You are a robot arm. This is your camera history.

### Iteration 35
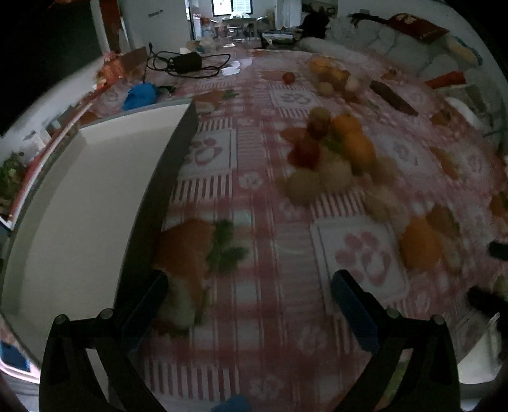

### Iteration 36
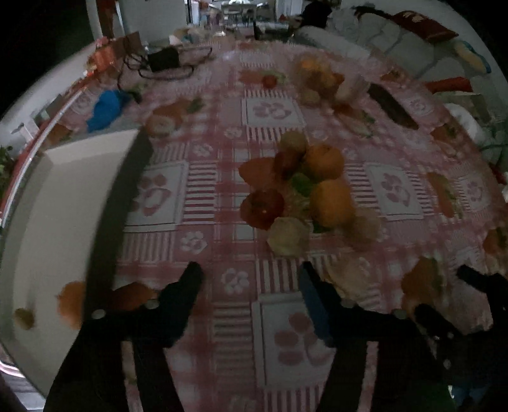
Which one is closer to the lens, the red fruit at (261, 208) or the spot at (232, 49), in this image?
red fruit at (261, 208)
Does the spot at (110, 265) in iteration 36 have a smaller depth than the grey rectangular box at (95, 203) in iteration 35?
Yep.
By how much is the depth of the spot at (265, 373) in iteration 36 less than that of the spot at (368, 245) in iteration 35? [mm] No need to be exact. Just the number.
27
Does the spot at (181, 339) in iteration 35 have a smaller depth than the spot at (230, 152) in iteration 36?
Yep.
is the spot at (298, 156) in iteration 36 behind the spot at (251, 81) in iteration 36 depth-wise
Nope.
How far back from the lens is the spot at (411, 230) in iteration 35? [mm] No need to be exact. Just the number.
106
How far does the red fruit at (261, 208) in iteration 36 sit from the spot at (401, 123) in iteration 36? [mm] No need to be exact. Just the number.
311
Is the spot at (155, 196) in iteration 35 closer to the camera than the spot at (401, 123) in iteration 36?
Yep.
